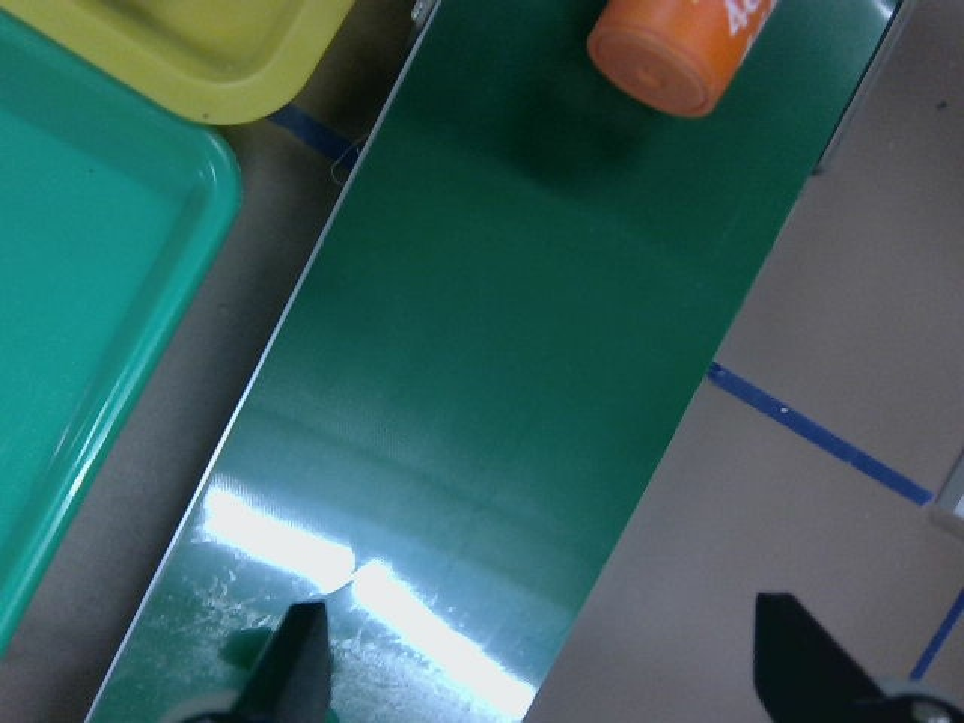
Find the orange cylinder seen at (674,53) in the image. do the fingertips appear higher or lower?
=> Lower
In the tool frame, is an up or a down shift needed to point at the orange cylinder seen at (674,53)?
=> Up
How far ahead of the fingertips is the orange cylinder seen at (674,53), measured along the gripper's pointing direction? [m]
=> Approximately 0.033 metres
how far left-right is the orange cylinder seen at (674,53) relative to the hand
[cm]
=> 3.7 centimetres to the right
